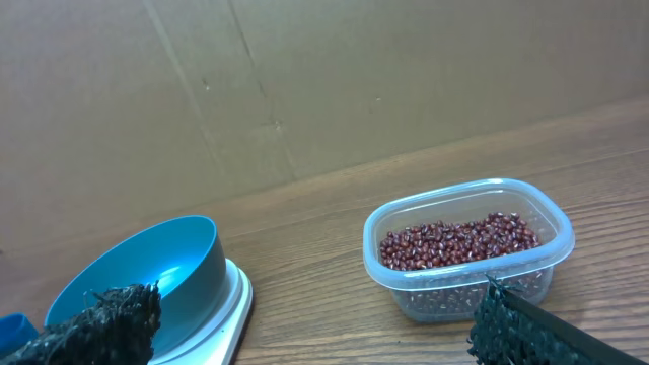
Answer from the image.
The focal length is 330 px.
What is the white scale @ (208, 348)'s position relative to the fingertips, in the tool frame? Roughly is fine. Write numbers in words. Left four inches, down eight inches, forward six inches.
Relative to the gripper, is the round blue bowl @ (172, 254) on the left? Yes.
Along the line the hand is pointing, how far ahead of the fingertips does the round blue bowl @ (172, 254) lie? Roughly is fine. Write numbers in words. Ten inches.
